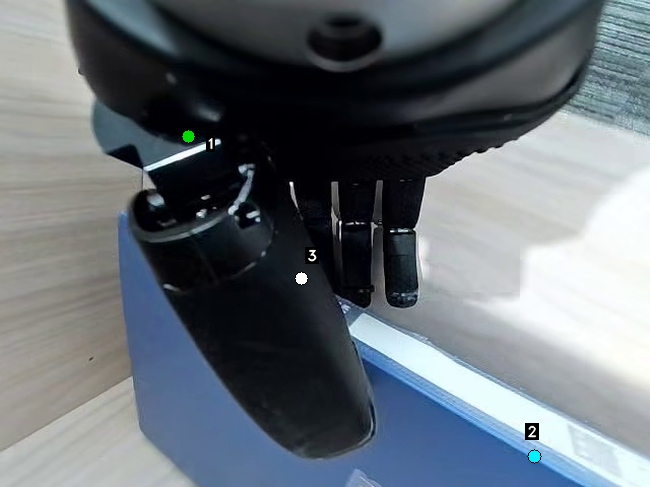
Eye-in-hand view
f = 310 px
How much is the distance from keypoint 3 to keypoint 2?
I'd say 98 millimeters.
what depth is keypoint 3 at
Roughly 62 millimeters from the viewpoint.
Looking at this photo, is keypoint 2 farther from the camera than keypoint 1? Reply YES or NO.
YES.
